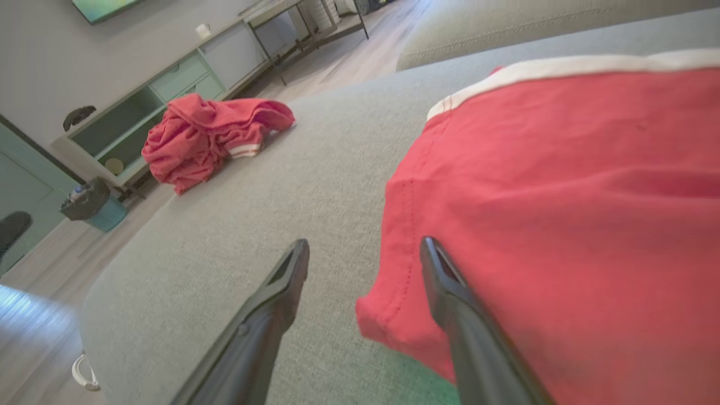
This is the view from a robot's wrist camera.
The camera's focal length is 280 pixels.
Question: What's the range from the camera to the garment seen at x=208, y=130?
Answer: 33.8 cm.

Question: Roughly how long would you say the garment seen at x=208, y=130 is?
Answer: 17.1 cm.

